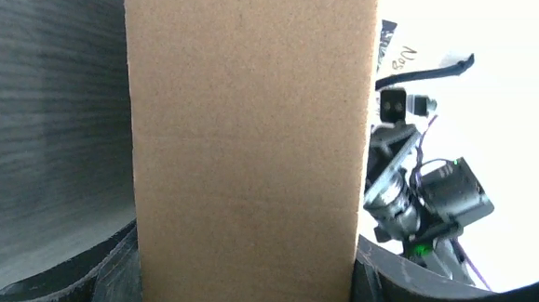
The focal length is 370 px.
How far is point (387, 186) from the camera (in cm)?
38.5
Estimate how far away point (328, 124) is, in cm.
8.3
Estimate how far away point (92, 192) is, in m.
0.164
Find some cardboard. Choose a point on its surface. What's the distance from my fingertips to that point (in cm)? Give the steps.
Where the fingertips would meet: pixel (240, 218), depth ≈ 14.9 cm
Cardboard: pixel (252, 50), depth ≈ 8.1 cm
Ahead = object depth − fingertip depth = 8.1 − 14.9 = -6.8 cm
Right of the fingertips ≈ 0.4 cm
Down from the fingertips ≈ -4.6 cm
Straight-line distance = √(ahead² + right² + down²) = √((-6.8)² + 0.4² + (-4.6)²) = 8.2 cm
